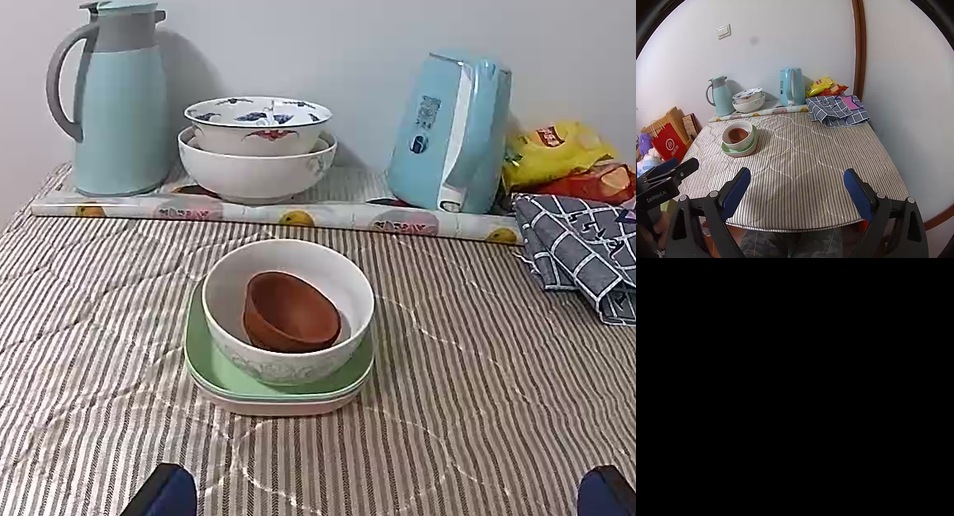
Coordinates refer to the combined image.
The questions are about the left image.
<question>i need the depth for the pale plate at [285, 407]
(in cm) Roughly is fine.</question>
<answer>34 centimeters.</answer>
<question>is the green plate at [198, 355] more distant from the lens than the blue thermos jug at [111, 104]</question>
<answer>No.</answer>
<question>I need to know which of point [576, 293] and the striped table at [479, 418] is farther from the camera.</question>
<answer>Point [576, 293].</answer>
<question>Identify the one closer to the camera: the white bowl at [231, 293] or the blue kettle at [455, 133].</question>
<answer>The white bowl.</answer>
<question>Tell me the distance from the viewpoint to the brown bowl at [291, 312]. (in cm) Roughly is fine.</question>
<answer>38 centimeters.</answer>
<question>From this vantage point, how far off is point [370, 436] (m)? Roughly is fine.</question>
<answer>0.35 meters.</answer>
